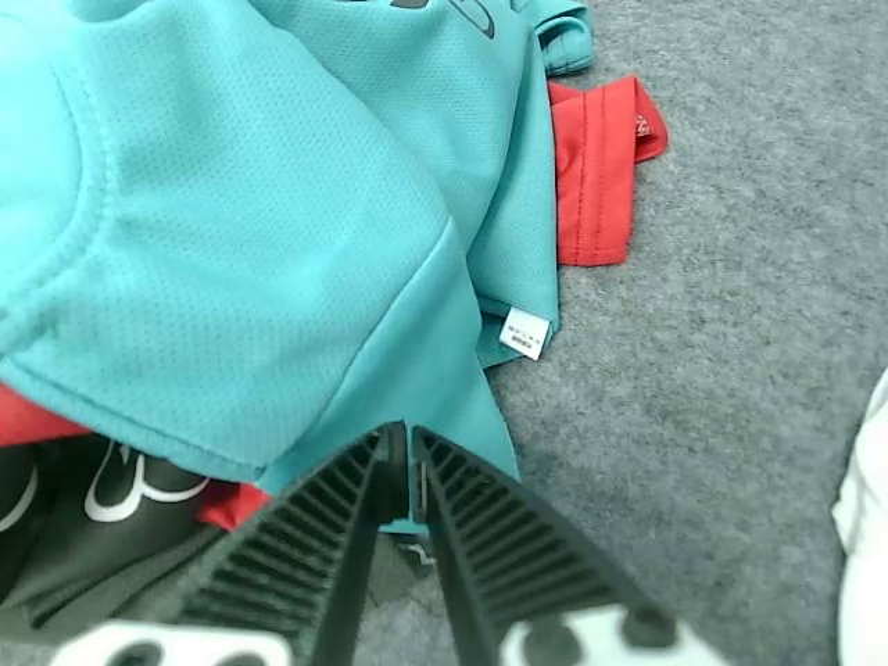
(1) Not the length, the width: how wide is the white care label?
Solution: 0.013 meters.
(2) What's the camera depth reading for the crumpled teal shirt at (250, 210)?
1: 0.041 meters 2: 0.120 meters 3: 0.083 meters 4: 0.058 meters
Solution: 2: 0.120 meters
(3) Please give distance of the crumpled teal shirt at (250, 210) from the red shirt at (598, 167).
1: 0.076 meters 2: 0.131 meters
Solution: 2: 0.131 meters
